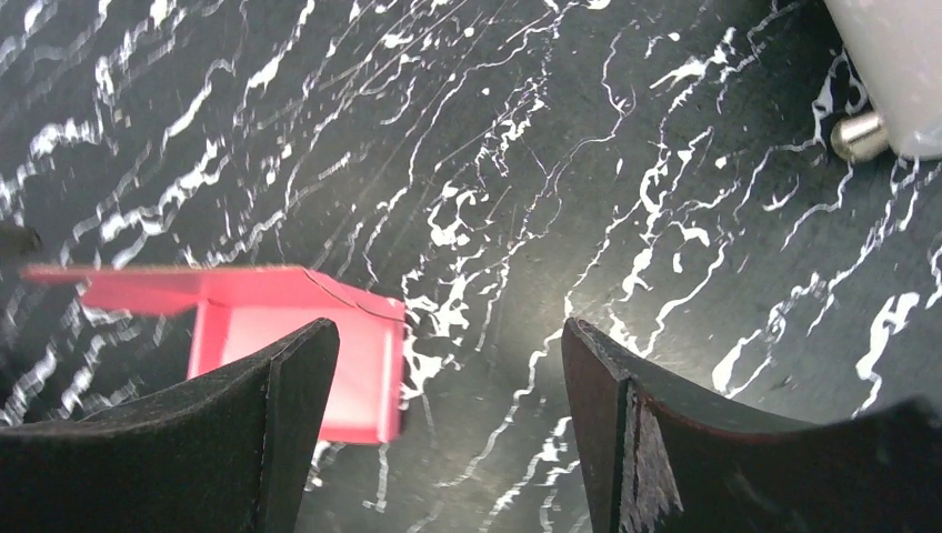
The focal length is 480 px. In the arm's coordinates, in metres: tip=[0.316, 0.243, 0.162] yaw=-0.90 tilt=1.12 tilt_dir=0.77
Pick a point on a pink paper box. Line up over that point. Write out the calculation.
Pink paper box: pixel (253, 302)
Spot straight below the gripper: (505, 356)
Gap right in the picture ≈ -0.157 m
Gap up in the picture ≈ 0.035 m
Picture right, in the arm's axes = (cos(yaw), sin(yaw)) = (cos(-0.90), sin(-0.90)) = (0.622, -0.783)
Picture up, in the arm's axes = (-sin(yaw), cos(yaw)) = (0.783, 0.622)
Move = gap right × picture right + gap up × picture up = -0.157 × (0.622, -0.783) + 0.035 × (0.783, 0.622) = (-0.070, 0.145) m
Goal = tip + move = (0.316, 0.243) + (-0.070, 0.145) = (0.246, 0.388) m
Length of the move = √((-0.070)² + 0.145²) = 0.161 m
Lined up before moving (within 0.02 m)? 0.161 ≥ 0.02, so no
